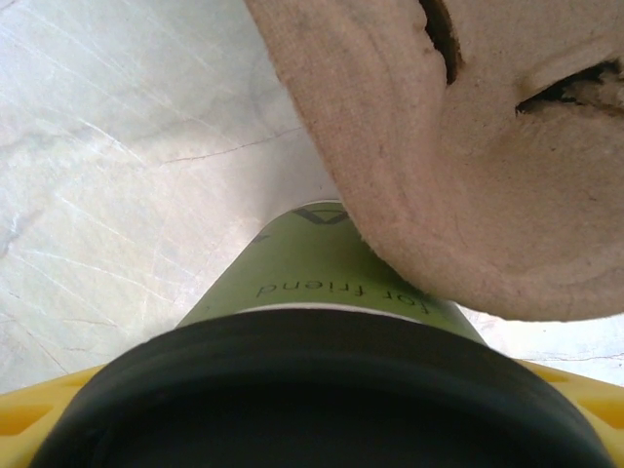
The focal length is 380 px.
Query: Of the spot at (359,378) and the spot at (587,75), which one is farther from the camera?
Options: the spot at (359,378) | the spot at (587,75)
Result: the spot at (587,75)
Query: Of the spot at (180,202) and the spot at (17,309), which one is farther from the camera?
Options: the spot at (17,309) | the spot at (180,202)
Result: the spot at (17,309)
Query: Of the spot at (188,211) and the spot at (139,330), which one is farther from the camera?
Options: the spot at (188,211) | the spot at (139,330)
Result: the spot at (139,330)
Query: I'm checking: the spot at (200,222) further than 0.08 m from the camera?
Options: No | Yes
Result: Yes
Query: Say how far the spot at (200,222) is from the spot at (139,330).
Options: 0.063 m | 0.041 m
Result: 0.063 m
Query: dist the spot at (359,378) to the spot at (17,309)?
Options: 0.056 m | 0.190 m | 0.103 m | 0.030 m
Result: 0.190 m
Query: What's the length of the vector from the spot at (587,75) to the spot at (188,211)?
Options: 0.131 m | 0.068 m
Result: 0.131 m
